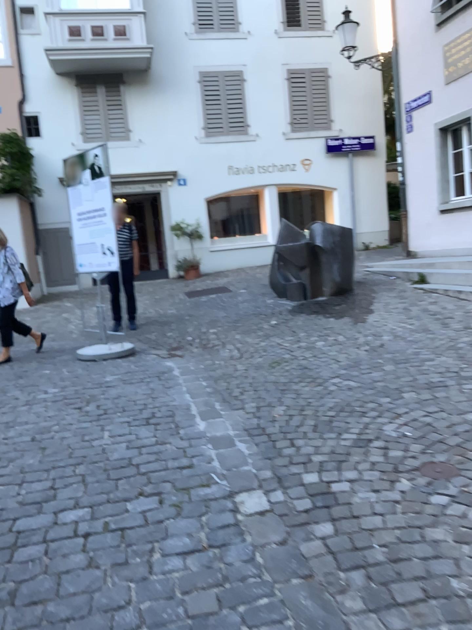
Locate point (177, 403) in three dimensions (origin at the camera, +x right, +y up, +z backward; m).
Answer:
(-0.44, -0.72, -4.00)

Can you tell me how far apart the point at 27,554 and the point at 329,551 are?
4.11ft

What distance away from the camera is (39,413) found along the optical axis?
13.1 ft

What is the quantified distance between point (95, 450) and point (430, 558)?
6.61 ft

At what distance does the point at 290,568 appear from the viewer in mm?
1958

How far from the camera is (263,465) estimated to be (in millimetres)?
2830

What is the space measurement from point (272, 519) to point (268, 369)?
2423 millimetres

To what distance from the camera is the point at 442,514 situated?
216 cm

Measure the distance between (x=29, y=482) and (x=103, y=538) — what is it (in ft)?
2.63

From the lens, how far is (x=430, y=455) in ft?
8.82

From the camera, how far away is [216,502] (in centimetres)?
250

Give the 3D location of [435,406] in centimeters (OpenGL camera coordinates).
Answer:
(126, -62, -333)

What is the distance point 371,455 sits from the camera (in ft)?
9.09

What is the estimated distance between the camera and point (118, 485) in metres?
2.74

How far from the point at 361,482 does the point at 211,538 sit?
0.77m

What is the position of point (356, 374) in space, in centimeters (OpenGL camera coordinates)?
(97, -53, -422)

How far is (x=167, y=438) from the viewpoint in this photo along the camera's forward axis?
332 cm
